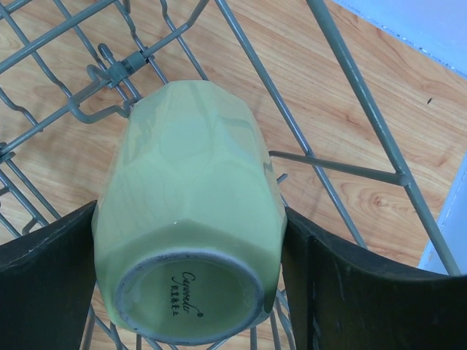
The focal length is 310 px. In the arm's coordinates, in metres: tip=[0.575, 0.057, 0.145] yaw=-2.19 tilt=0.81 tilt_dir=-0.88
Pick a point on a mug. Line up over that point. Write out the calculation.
Mug: pixel (190, 215)
Where the gripper would land: (190, 210)
Offset right in the image ≈ -0.011 m
Offset up in the image ≈ 0.010 m
Image right, in the arm's axes = (cos(yaw), sin(yaw)) = (cos(-2.19), sin(-2.19)) = (-0.580, -0.814)
Image up, in the arm's axes = (-sin(yaw), cos(yaw)) = (0.814, -0.580)
Move = offset right × image right + offset up × image up = -0.011 × (-0.580, -0.814) + 0.010 × (0.814, -0.580) = (0.015, 0.003) m
Target = tip + move = (0.575, 0.057) + (0.015, 0.003) = (0.590, 0.060) m
Distance to move = √(0.015² + 0.003²) = 0.015 m
Lined up before moving (within 0.02 m)? 0.015 < 0.02, so yes
